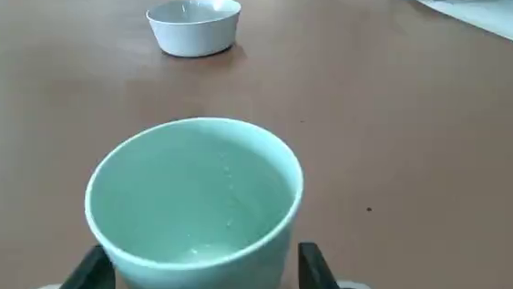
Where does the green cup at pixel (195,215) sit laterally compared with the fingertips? 0.7cm to the left
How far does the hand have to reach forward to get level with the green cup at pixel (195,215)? 1.8cm
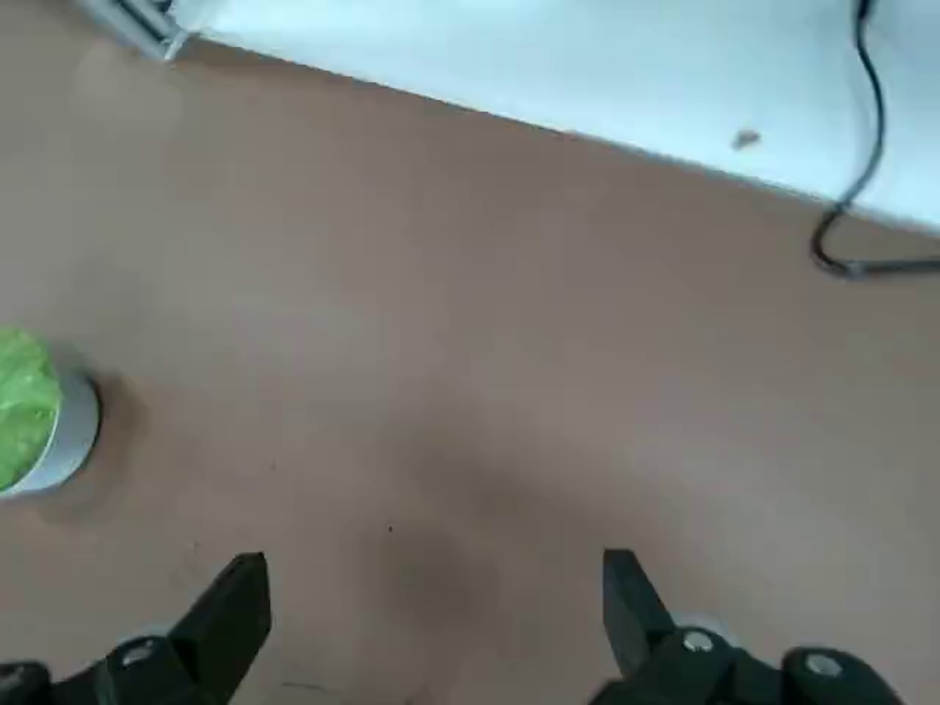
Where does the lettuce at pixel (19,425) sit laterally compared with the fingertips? 33.7cm to the left
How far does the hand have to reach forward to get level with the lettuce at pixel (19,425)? 27.2cm
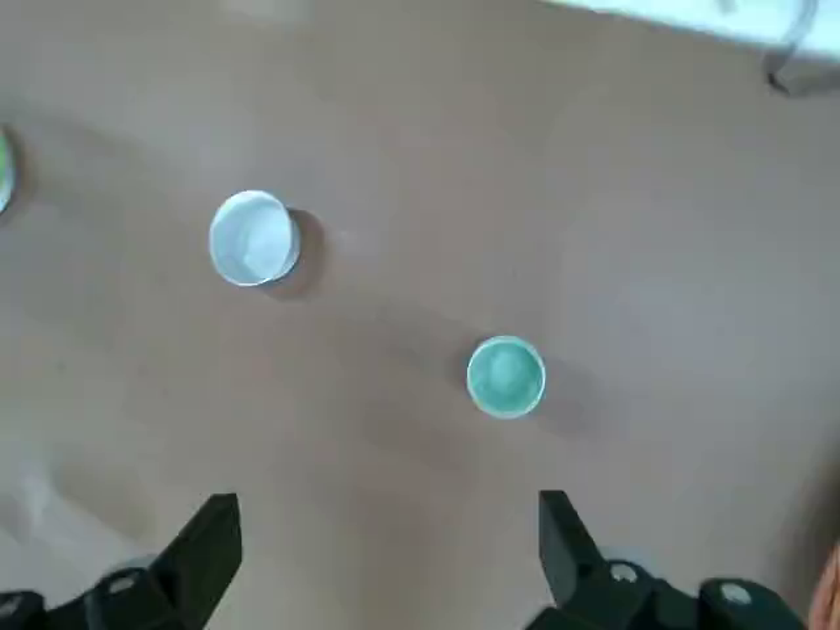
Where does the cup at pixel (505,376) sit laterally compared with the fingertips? 10.0cm to the right
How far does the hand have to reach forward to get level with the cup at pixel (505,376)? 39.9cm
